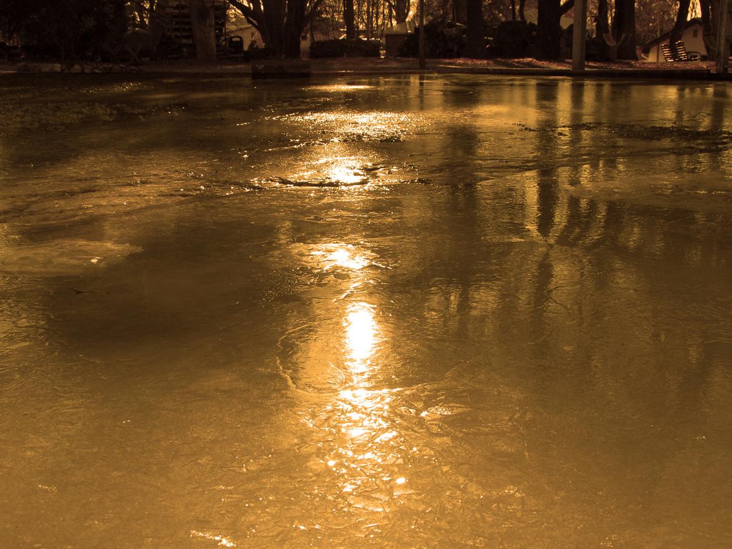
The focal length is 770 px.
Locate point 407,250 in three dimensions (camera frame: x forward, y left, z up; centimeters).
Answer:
(406, -22, 12)

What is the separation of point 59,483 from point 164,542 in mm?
404

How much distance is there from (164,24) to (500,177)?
29296 millimetres

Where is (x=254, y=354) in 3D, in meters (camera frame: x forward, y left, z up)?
(2.75, 0.40, -0.28)

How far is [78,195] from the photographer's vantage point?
18.5 ft

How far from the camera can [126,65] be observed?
26.1m

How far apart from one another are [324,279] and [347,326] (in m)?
0.65

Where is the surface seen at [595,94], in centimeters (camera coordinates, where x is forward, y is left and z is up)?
(1388, -412, 323)

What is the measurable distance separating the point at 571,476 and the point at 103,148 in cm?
704

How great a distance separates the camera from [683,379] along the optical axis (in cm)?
251

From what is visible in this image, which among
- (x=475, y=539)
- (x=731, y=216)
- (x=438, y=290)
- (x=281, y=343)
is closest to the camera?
(x=475, y=539)

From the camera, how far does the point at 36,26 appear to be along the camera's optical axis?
2625 centimetres

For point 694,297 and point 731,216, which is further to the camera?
point 731,216

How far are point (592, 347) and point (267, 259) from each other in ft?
5.84

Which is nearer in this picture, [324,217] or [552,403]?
[552,403]

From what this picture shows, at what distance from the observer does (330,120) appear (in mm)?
10299

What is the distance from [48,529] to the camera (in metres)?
1.78

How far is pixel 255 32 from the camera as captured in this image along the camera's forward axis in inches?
3093

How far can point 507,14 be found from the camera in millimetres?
52851

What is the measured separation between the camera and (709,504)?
185cm

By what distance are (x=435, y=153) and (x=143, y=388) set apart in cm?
520

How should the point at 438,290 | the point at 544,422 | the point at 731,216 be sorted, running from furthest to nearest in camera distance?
the point at 731,216 → the point at 438,290 → the point at 544,422

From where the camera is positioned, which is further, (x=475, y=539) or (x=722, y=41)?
(x=722, y=41)
